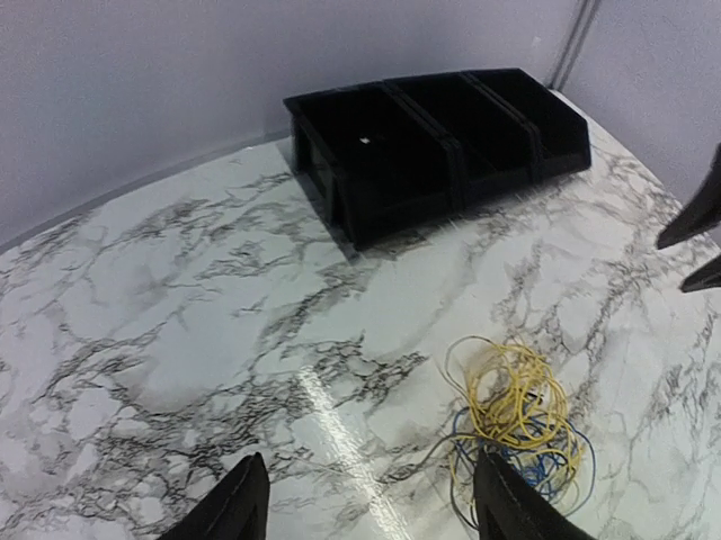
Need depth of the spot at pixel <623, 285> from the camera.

14.7 inches.

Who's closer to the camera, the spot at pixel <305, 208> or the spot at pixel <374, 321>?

The spot at pixel <374, 321>.

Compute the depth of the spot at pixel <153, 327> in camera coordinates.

11.7 inches.

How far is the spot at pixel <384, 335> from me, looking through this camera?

12.4 inches.

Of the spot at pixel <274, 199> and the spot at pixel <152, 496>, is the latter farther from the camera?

No.

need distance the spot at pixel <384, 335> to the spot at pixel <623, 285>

11.5 inches.

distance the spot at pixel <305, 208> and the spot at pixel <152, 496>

11.9 inches.

